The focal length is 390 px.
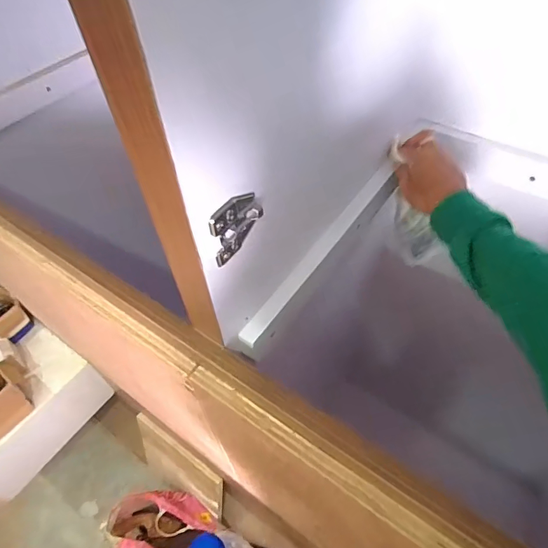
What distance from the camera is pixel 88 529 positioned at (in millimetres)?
1238

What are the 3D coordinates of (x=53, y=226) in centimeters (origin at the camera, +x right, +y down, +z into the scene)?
(-49.8, -10.7, 89.2)

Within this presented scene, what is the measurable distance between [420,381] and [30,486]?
136.3 cm

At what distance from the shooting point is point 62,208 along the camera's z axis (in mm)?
908

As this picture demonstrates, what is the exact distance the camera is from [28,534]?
1.295m

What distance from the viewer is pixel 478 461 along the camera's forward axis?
3.792 feet

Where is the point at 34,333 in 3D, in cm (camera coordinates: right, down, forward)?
(-67.3, 16.7, 110.6)

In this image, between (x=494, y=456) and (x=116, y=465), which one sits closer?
(x=494, y=456)

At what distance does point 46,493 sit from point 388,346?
49.63 inches

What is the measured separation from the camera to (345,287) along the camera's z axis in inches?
46.52

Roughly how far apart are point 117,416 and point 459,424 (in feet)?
3.813

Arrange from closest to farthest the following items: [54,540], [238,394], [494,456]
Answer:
[238,394] → [494,456] → [54,540]

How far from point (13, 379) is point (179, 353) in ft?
2.569

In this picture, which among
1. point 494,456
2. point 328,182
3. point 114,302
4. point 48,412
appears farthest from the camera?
point 494,456

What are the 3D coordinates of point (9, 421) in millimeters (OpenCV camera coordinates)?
(-632, 351, 942)

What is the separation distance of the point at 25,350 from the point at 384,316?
1022 mm

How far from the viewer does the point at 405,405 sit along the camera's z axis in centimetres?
122.9

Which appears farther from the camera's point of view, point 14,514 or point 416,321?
point 14,514

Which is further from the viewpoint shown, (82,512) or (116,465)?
(116,465)

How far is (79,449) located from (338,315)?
103.9 centimetres

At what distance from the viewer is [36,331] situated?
3.629 feet

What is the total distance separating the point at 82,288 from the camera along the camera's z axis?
0.476m

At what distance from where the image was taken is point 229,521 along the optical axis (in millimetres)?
1173
